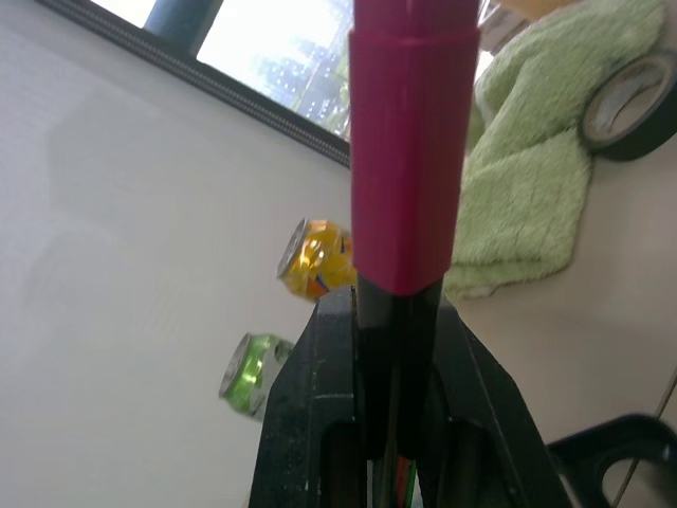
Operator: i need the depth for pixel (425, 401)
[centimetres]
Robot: Depth: 6.7 cm.
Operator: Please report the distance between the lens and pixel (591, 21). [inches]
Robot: 8.7 in or so.
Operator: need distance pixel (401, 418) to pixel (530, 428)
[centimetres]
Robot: Just about 1.9 cm.
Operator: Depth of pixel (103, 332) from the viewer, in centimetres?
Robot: I'd estimate 55.9 cm.
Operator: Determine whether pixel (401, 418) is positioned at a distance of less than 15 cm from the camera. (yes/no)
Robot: Yes
